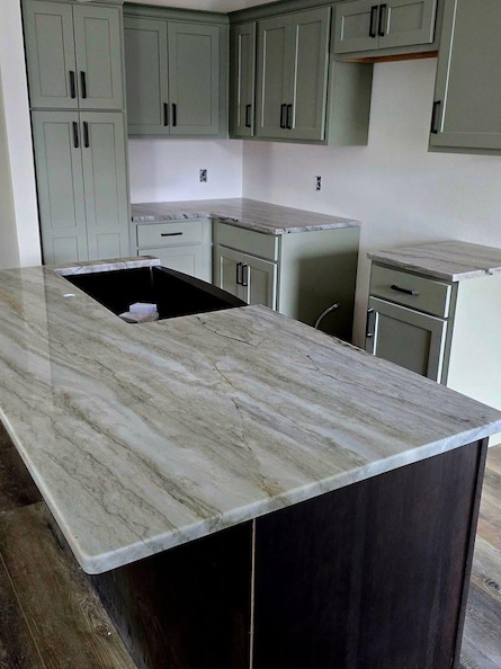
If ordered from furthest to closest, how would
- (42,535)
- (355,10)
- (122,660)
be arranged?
(355,10)
(42,535)
(122,660)

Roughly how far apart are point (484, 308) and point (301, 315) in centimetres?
131

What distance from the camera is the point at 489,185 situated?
3.16 metres

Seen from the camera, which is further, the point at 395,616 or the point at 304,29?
the point at 304,29

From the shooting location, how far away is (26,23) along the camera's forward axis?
3.47 meters

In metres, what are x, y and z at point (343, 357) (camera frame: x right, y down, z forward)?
(0.25, 0.06, 1.68)

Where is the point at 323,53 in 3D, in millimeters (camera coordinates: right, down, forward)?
(416, -1600, 3600)

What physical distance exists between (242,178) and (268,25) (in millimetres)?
1292

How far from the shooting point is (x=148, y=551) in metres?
0.94

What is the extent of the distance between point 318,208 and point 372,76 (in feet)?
3.08

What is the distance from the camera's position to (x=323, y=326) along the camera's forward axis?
158 inches

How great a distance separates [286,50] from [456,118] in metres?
1.44

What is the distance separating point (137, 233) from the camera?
411cm

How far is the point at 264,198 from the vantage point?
486 cm

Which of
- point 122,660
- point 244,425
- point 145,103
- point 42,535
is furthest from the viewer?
point 145,103

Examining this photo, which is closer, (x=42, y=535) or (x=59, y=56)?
(x=42, y=535)

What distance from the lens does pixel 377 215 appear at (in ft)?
12.7

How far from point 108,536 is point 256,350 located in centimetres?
85

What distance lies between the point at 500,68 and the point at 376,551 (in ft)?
7.25

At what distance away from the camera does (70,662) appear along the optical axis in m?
1.83

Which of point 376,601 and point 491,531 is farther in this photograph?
point 491,531

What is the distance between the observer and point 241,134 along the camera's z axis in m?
4.43

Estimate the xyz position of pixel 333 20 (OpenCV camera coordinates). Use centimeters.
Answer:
(46, -173, 349)
